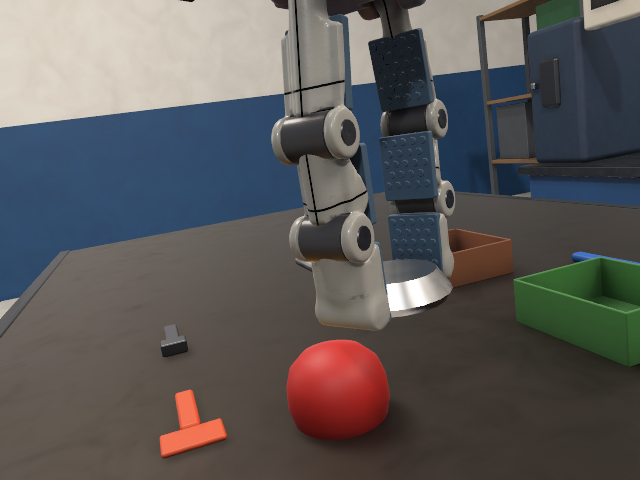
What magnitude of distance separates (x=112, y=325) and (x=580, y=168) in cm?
312.0

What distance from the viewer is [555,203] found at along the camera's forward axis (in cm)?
113.6

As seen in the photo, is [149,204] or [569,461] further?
[149,204]

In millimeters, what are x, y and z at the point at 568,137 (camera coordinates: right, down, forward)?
(1566, -646, 3358)

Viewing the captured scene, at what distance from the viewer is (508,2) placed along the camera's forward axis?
647.7 cm

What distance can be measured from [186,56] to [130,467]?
551.9 centimetres

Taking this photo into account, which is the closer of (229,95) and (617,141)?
(617,141)

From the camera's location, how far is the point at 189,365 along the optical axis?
548 mm

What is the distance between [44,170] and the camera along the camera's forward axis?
5085 millimetres

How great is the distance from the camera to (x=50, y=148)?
5077 millimetres

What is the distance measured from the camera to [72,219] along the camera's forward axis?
521.9cm

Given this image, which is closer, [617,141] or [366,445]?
[366,445]

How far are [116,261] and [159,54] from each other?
15.134ft

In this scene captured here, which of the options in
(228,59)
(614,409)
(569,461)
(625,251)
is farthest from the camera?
(228,59)

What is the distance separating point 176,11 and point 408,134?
5735mm

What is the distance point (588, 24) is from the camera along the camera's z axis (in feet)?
9.979

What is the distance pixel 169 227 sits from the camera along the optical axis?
5525 mm

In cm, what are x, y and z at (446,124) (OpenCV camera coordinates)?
(5.1, -4.6, 21.4)

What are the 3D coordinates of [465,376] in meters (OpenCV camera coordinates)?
(0.119, 0.112, 0.437)

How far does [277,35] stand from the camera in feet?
18.493

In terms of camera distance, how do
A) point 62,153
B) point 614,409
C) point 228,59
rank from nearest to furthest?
point 614,409, point 62,153, point 228,59

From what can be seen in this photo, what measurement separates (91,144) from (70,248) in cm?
104.1

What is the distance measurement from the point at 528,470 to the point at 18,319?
0.795 metres
